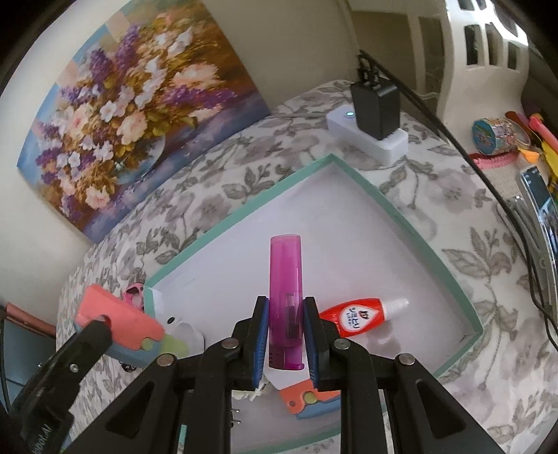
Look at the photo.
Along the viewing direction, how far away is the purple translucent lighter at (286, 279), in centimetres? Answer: 11.9cm
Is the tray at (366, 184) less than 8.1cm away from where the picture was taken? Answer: no
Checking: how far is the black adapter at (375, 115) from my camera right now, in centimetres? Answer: 17.8cm
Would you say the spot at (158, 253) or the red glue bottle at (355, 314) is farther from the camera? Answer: the spot at (158, 253)
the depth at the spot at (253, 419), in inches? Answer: 6.0in
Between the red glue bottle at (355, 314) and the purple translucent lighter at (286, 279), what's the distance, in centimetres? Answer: 6.8cm
